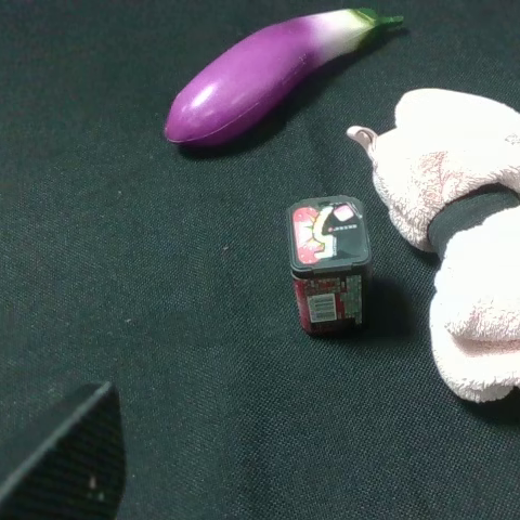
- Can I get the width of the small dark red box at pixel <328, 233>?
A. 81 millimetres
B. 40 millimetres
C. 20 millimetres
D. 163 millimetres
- B
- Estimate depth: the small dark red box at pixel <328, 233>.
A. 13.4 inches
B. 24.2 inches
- A
